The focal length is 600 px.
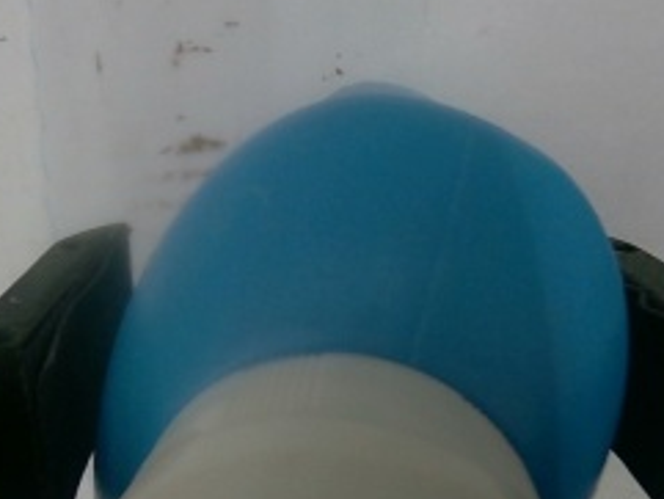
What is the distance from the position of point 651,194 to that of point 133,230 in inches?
7.36

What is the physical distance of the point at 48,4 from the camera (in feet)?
0.675

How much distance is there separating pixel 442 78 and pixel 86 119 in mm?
131

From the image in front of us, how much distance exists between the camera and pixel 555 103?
20.8cm

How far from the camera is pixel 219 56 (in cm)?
20.9

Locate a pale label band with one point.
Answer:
(348, 439)

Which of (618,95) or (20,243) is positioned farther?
(20,243)

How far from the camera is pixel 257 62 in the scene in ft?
0.685

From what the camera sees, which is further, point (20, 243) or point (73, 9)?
point (20, 243)

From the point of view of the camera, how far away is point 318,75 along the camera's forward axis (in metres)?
0.209

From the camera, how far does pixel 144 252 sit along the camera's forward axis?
228 mm

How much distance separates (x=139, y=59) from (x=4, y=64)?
5.3 cm

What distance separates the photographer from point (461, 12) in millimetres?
202

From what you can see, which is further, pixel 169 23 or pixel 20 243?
pixel 20 243

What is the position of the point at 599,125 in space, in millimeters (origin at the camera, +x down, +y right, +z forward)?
(-42, 90, 210)

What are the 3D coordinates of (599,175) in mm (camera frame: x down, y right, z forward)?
(-26, 92, 214)

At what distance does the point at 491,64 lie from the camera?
20.6 centimetres
